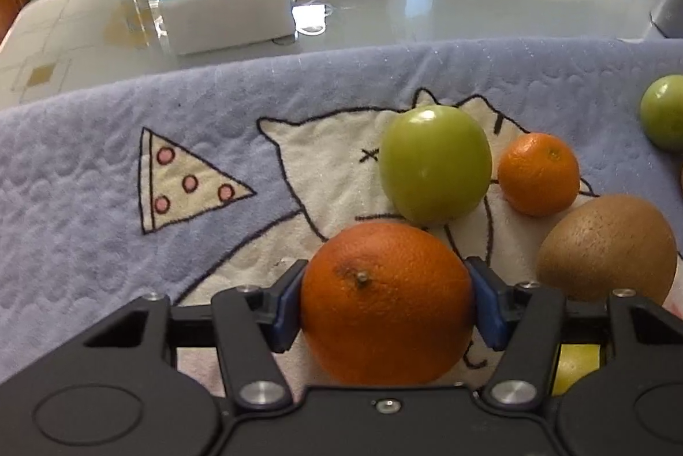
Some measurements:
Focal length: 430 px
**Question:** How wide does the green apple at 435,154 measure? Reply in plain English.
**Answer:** The real-world width of the green apple at 435,154 is close to 1.8 inches.

